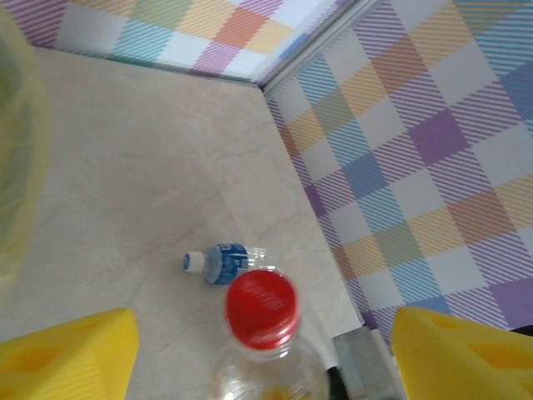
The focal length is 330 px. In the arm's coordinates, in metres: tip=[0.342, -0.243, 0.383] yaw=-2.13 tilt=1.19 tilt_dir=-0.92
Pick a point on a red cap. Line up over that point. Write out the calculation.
Red cap: pixel (261, 328)
Spot straight below the gripper: (16, 396)
Offset right in the image ≈ 0.022 m
Offset up in the image ≈ 0.007 m
Image right, in the arm's axes = (cos(yaw), sin(yaw)) = (cos(-2.13), sin(-2.13)) = (-0.531, -0.848)
Image up, in the arm's axes = (-sin(yaw), cos(yaw)) = (0.848, -0.531)
Move = offset right · image right + offset up · image up = 0.022 · (-0.531, -0.848) + 0.007 · (0.848, -0.531) = (-0.006, -0.022) m
Target = tip + move = (0.342, -0.243) + (-0.006, -0.022) = (0.336, -0.265) m
Length of the move = √((-0.006)² + (-0.022)²) = 0.023 m
Lined up before the move (within 0.02 m)? 0.023 ≥ 0.02, so no
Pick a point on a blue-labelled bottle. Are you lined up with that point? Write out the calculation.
Blue-labelled bottle: pixel (225, 262)
Spot straight below the gripper: (16, 396)
Offset right in the image ≈ 0.191 m
Offset up in the image ≈ 0.172 m
Image right, in the arm's axes = (cos(yaw), sin(yaw)) = (cos(-2.13), sin(-2.13)) = (-0.531, -0.848)
Image up, in the arm's axes = (-sin(yaw), cos(yaw)) = (0.848, -0.531)
Move = offset right · image right + offset up · image up = 0.191 · (-0.531, -0.848) + 0.172 · (0.848, -0.531) = (0.044, -0.253) m
Target = tip + move = (0.342, -0.243) + (0.044, -0.253) = (0.386, -0.496) m
Length of the move = √(0.044² + (-0.253)²) = 0.257 m
Lined up (within 0.02 m)? 0.257 ≥ 0.02, so no
